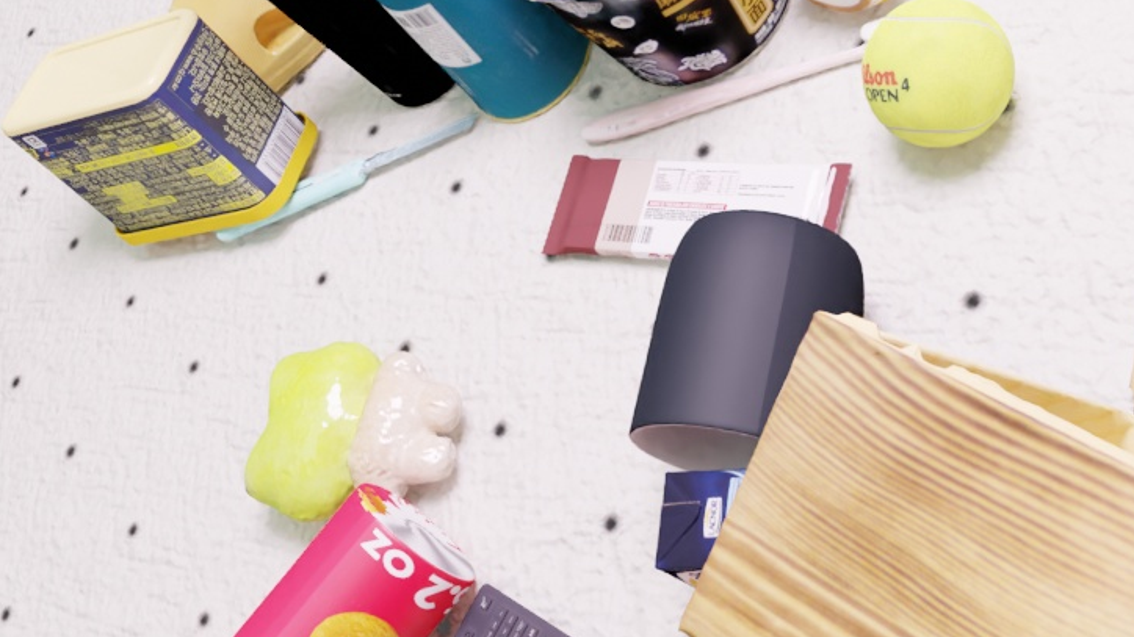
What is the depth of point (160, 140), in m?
0.780
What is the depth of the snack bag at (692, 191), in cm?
68.2
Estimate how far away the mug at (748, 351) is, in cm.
60.4
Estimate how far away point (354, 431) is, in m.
0.676
